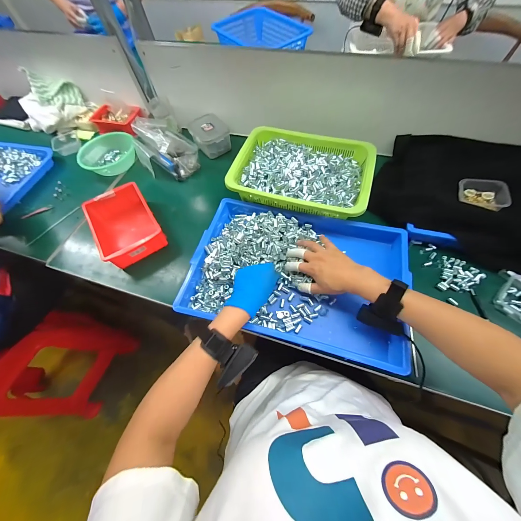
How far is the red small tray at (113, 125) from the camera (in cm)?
74.5
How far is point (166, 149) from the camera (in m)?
0.596
